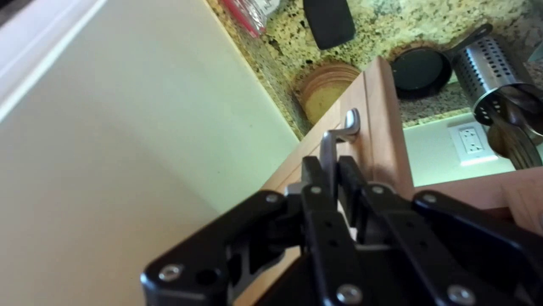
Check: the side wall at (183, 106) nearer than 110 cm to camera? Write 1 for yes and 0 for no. 1
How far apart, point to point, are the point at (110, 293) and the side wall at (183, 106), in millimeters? 279 mm
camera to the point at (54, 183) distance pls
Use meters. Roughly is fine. 0.30 m
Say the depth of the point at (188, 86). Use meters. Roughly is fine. 0.52 m
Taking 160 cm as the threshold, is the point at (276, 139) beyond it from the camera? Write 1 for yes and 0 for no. 0
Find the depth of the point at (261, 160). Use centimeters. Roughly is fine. 69 cm
